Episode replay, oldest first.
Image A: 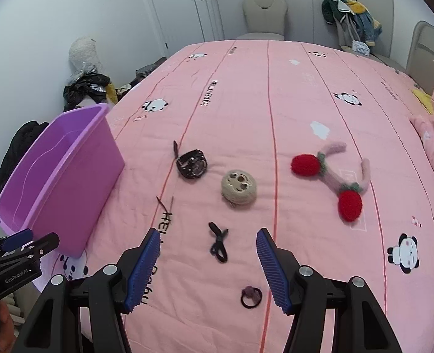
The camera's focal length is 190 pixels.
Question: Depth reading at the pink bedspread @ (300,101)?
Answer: It's roughly 0.582 m from the lens.

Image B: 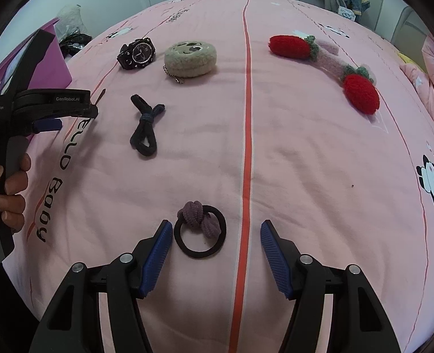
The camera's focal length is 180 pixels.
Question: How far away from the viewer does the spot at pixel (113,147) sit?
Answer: That's 0.159 m.

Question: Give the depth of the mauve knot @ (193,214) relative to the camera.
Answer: The camera is 0.113 m from the mauve knot @ (193,214).

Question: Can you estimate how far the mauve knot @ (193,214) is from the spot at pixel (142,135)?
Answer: Somewhere around 0.094 m.

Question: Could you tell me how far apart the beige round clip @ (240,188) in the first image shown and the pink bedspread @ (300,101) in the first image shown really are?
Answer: approx 0.437 m

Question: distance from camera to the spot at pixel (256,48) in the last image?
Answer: Around 0.232 m.

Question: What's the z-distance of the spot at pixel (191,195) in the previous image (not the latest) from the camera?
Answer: Maybe 0.409 m.

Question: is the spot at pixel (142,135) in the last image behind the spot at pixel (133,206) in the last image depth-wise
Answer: yes

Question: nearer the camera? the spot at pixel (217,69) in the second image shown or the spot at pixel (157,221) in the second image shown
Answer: The spot at pixel (157,221) in the second image shown is nearer the lens.

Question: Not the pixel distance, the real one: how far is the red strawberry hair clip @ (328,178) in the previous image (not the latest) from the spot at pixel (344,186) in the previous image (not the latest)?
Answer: That's roughly 0.043 m.

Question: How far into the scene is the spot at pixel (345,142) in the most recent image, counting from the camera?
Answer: Approximately 0.141 m.

